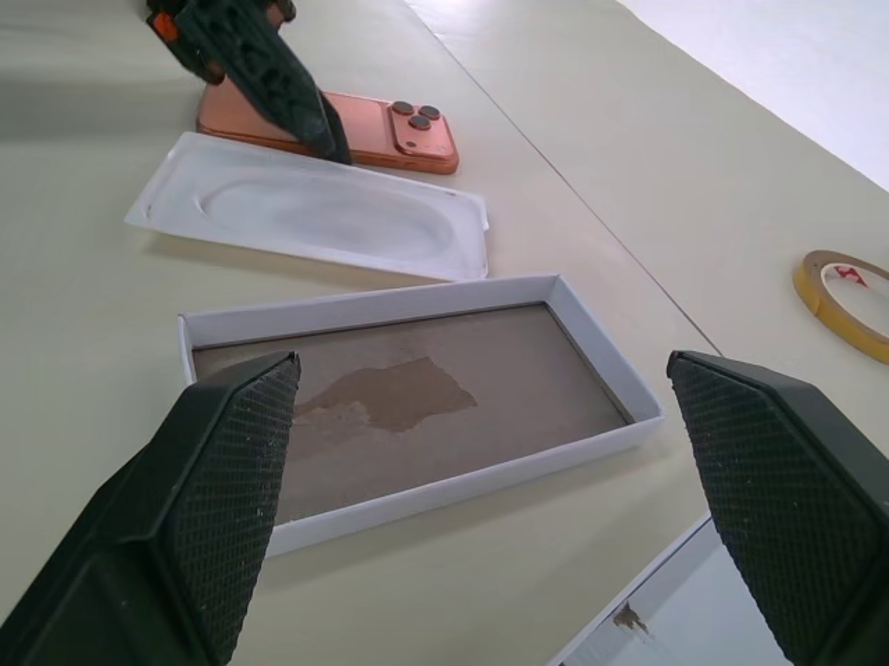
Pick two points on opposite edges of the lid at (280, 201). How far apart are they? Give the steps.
True size ≈ 18.0 cm
Edge pixels: (153, 179), (483, 237)
Size in pixels = √((483 − 153)² + (237 − 179)²) = 335 px
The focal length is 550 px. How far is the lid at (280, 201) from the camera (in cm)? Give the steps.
Distance from the camera = focal length × true size ÷ size in pixels = 550 × 18.0 ÷ 335 = 29.6 cm
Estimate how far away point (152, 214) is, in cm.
26.4
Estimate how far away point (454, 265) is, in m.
0.29
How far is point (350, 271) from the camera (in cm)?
27.1
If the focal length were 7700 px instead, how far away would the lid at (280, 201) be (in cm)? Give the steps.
Distance from the camera = focal length × true size ÷ size in pixels = 7700 × 18.0 ÷ 335 = 413.7 cm
